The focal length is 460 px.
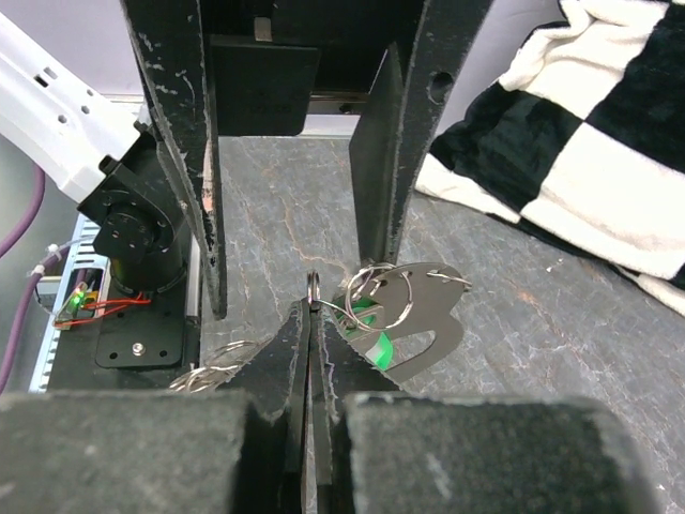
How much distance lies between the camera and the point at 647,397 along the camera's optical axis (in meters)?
0.440

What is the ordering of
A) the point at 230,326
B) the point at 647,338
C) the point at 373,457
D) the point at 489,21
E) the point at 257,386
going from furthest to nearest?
the point at 489,21 → the point at 647,338 → the point at 230,326 → the point at 257,386 → the point at 373,457

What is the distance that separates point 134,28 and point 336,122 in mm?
552

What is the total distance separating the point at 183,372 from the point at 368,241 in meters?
0.267

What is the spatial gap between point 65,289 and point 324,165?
32.5 centimetres

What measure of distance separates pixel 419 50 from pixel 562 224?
456 millimetres

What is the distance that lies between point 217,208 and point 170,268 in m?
0.277

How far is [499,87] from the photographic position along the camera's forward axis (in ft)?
1.830

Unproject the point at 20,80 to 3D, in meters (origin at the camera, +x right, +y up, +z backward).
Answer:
(-0.203, 0.111, -0.278)

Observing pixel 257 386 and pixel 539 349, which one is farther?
pixel 539 349

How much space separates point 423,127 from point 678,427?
43.2 centimetres

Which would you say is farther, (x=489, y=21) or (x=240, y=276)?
(x=489, y=21)

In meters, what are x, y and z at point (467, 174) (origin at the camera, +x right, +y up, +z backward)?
(0.154, 0.103, -0.585)

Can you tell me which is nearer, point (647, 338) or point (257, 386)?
point (257, 386)

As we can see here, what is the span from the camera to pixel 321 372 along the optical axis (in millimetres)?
89

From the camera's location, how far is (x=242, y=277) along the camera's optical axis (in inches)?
17.89

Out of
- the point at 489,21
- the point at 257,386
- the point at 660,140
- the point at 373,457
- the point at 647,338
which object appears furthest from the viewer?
the point at 489,21

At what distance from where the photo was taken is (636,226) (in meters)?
0.491

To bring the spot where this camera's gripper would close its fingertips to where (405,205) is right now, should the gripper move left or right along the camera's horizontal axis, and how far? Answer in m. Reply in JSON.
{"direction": "right", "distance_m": 0.031}

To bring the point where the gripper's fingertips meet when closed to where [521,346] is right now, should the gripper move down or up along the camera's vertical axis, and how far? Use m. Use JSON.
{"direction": "down", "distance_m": 0.069}

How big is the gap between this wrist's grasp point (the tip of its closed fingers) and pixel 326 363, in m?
0.057

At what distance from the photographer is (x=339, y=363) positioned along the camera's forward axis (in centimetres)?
9.3

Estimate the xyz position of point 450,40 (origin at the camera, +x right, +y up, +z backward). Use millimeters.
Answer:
(31, 63, -135)

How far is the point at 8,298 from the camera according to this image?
15.57 inches

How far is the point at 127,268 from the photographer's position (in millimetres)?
375

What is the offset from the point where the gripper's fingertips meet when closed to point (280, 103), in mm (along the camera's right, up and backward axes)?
(-13, 76, -28)

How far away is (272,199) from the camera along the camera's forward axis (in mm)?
531
